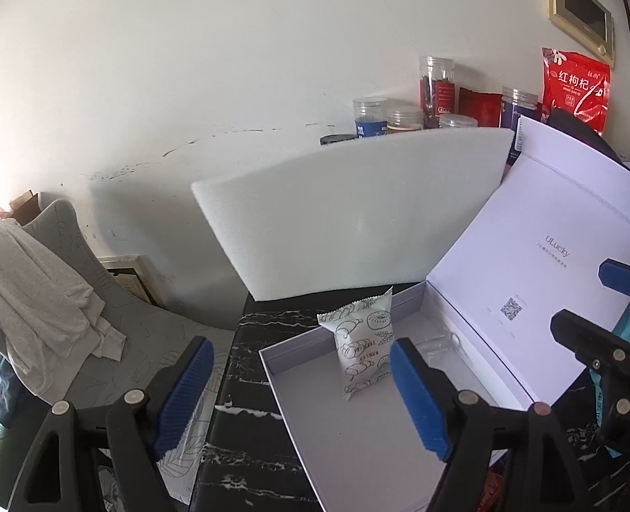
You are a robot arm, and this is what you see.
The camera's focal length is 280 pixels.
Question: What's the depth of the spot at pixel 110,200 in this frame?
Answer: Approximately 59.6 centimetres.

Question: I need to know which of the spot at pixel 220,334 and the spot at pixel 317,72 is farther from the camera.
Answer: The spot at pixel 220,334.

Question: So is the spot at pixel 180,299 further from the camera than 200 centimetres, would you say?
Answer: No.

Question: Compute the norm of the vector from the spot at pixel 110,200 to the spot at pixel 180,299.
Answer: Approximately 37.7 centimetres.

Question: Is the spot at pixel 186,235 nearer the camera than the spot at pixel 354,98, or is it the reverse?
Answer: The spot at pixel 354,98.

